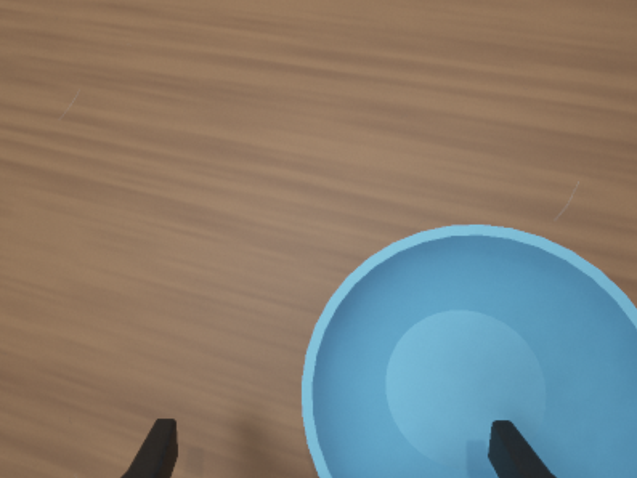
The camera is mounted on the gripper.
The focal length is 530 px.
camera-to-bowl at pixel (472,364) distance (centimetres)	17
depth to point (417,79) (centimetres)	20
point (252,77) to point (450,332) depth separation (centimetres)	3
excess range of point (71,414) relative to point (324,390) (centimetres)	4
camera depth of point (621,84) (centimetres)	19
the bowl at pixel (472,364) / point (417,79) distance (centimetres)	10
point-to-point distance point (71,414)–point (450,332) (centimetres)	14
